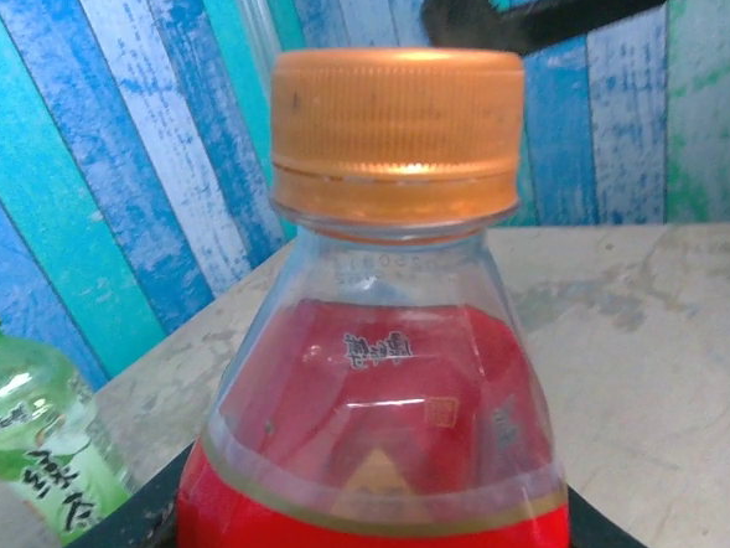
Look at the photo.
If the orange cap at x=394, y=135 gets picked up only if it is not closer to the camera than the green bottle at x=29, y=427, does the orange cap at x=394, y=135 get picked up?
no
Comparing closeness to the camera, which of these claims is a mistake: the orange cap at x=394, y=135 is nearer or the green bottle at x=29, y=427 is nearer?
the green bottle is nearer
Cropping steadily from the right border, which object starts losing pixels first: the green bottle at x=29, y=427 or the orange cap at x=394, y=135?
the orange cap
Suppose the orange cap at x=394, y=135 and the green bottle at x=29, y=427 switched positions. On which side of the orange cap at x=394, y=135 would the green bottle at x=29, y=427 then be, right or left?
right
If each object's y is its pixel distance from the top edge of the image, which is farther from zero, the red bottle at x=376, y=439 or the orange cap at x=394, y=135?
the red bottle
